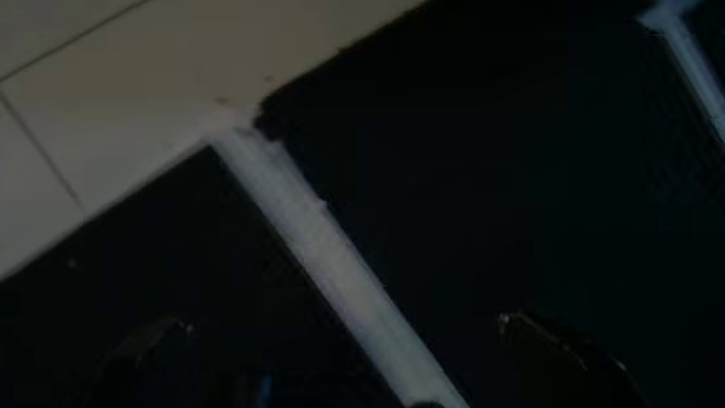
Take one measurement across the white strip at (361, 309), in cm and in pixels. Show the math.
Actual size ~ 6.7 cm
Opposite edges: (343, 323), (386, 292)
Size in the image = sqrt((386 - 343)**2 + (323 - 292)**2) = 53 px
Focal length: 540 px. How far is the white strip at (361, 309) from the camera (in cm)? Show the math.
Depth = focal length * actual size / size in the image = 540 * 6.7 / 53 = 68.3 cm
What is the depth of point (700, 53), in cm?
82.5
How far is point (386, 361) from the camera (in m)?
0.674
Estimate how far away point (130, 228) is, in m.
0.631
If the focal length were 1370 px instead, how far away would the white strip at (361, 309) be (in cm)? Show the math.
Depth = focal length * actual size / size in the image = 1370 * 6.7 / 53 = 173.2 cm
